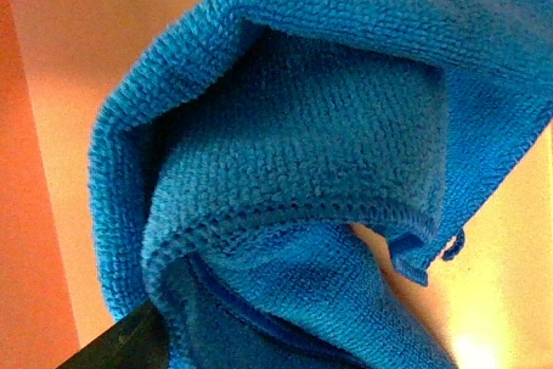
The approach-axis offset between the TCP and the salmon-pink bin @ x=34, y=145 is 4.7 inches.
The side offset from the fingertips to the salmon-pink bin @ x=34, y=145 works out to 5.4 inches to the left.
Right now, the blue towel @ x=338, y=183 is 1.2 inches from the gripper tips.
